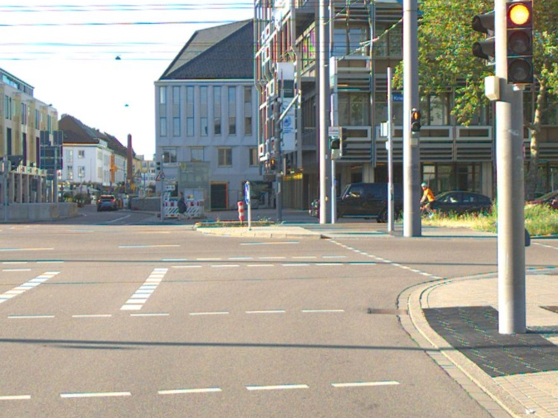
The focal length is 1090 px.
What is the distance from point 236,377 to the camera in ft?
28.6

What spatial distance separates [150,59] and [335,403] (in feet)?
99.2

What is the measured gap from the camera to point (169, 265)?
2036 cm

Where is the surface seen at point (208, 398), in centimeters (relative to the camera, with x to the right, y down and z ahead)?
(-51, 131, 801)

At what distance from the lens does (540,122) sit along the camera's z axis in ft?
206

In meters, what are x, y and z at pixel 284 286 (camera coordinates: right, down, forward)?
(0.08, 1.11, 16.42)

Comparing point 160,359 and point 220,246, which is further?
point 220,246

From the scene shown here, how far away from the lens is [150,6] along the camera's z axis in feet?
111

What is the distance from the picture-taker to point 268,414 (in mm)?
7446

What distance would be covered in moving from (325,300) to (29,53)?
2463 centimetres

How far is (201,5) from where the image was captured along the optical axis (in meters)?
34.0

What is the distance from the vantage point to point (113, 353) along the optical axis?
9.94 meters

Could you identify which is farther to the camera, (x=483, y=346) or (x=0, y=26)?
(x=0, y=26)

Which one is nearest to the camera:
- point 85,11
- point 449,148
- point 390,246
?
point 390,246

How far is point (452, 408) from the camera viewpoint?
767 cm

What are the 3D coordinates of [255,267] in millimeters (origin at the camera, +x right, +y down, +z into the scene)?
(-431, 1033, 20114)

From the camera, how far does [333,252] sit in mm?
24130

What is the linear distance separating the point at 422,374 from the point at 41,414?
10.2ft

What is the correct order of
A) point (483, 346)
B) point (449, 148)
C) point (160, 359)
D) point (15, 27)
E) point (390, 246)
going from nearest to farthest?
point (160, 359) → point (483, 346) → point (390, 246) → point (15, 27) → point (449, 148)

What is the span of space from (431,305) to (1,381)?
687 cm

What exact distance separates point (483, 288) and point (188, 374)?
788 cm

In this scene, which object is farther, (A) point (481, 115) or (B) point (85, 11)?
(A) point (481, 115)

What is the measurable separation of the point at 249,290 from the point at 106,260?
7.05 m
